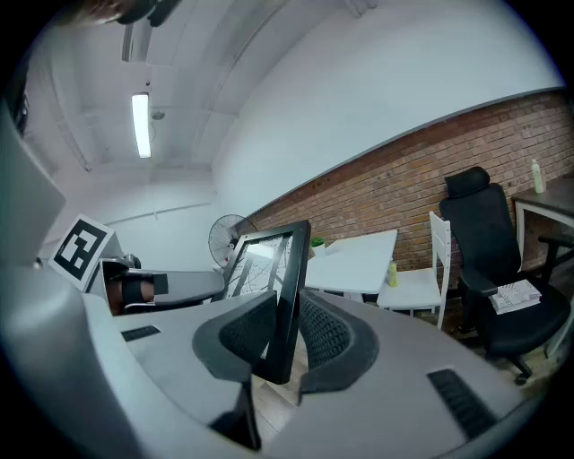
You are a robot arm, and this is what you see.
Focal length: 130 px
The surface at [240, 263] is how far from the camera in cm? Tell me briefly. -> 16cm.
please estimate depth for the surface at [300, 133]
In cm, please. Tell me briefly. -> Approximately 121cm.
What's the depth to the surface at [288, 256] in cm? Answer in a sentence. -> The camera is 13cm from the surface at [288, 256].
Who is nearer to the camera, the surface at [207, 186] or the surface at [189, 216]? Tell me briefly. -> Looks like the surface at [189, 216].
Find the distance between the surface at [321, 105] and the camera. In cm, please. Tell me briefly. -> Roughly 98cm.
Find the distance between the surface at [251, 161] and the camera. In cm, please. Tell me briefly. -> Somewhere near 187cm.
